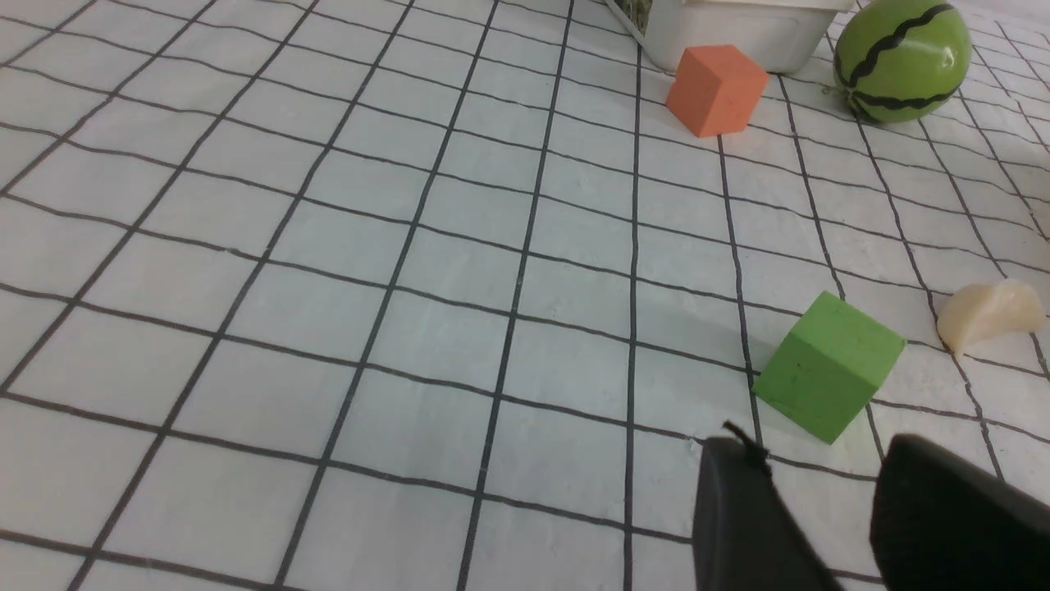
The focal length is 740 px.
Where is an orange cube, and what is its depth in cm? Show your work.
Location: (716, 89)
Edge pixels: (694, 135), (734, 47)
Span in pixels = sqrt((734 - 694)**2 + (135 - 47)**2) = 97 px
Actual span ~ 5.4 cm
Distance = focal length * actual span / span in pixels = 740 * 5.4 / 97 = 41.2 cm
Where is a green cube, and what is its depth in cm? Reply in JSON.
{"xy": [828, 364], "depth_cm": 25.3}
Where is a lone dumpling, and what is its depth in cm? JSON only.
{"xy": [988, 311], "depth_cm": 33.0}
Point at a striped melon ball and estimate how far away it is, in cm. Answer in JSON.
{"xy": [902, 59], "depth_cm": 42.1}
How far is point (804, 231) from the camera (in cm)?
37.2
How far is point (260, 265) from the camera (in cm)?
27.8
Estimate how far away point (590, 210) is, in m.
0.346
